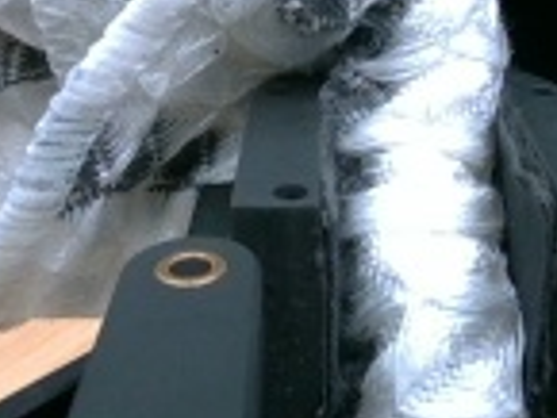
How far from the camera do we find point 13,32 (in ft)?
0.339

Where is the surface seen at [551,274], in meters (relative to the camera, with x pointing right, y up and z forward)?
(0.027, -0.006, 0.080)

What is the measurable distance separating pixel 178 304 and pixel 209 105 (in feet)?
0.133

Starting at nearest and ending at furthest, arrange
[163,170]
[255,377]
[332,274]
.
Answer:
[255,377] < [332,274] < [163,170]

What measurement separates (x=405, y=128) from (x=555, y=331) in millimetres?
29

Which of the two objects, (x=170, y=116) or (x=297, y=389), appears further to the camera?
(x=170, y=116)

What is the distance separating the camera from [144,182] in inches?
4.29

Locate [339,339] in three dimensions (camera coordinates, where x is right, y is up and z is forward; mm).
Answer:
(7, -14, 89)

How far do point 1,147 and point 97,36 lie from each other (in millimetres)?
24

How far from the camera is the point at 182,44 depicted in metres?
0.097

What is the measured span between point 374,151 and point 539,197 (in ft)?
0.070

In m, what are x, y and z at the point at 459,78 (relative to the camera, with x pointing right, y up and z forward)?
(0.022, 0.016, 0.097)

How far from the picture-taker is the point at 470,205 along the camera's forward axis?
0.092m

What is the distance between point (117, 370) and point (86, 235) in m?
0.050

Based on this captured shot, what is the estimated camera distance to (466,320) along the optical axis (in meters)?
0.085

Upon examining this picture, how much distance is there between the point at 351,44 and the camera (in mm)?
100

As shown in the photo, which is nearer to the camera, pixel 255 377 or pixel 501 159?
pixel 255 377

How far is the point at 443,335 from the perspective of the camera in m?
0.084

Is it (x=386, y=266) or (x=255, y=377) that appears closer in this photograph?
(x=255, y=377)

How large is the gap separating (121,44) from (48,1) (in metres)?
0.011

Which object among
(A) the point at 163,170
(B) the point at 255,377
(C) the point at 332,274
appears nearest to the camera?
(B) the point at 255,377

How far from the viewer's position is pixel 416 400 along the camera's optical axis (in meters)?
0.081

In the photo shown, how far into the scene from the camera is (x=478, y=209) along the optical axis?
0.092 meters
